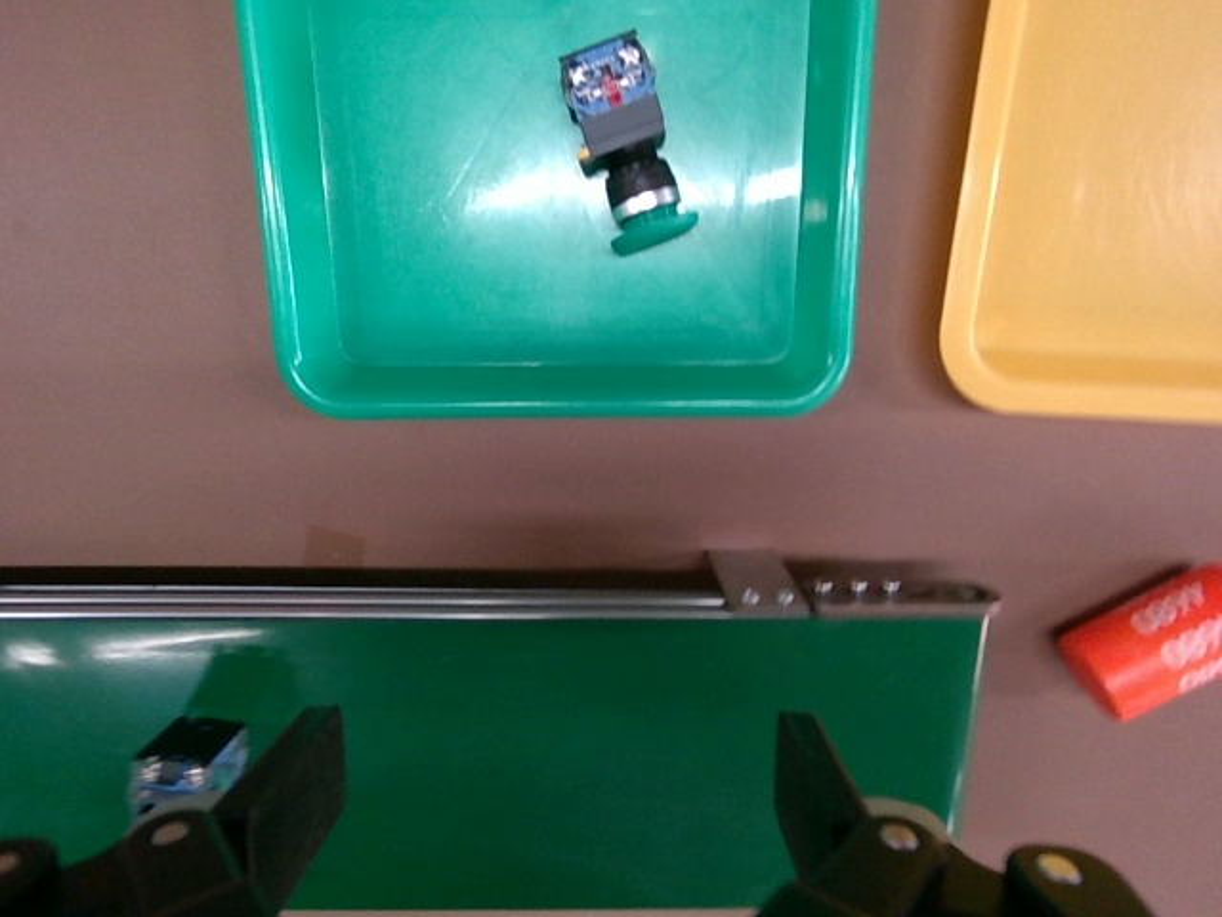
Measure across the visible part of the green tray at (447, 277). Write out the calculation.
Physical span ≈ 24.9 cm
Edges: (262, 209), (860, 209)
Apparent span = 860 - 262 = 598 px
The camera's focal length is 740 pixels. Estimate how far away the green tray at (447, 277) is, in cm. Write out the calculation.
Distance = focal length × physical span / apparent span = 740 × 24.9 / 598 = 30.8 cm
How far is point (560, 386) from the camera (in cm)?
33.4
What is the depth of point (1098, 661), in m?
0.356
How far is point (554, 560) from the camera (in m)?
0.372
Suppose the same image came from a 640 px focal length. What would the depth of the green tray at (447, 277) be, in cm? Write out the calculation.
Distance = focal length × physical span / apparent span = 640 × 24.9 / 598 = 26.6 cm
